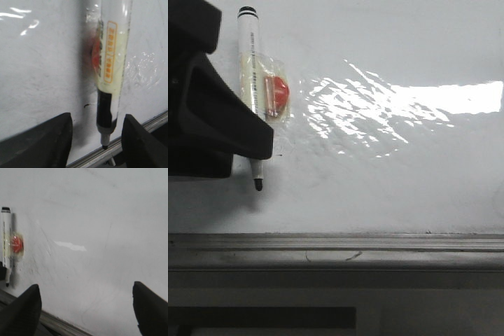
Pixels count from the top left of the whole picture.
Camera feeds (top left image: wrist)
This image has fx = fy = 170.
**find the forward offset of the tiny black dash at pixel 87,105 from the fingertips along the tool axis**
roughly 0.024 meters

**side-to-side offset of the tiny black dash at pixel 87,105 from fingertips**
0.008 meters to the left

**the marker at pixel 113,52 less than 0.03 meters from the end effector fingertips
(yes/no)**
no

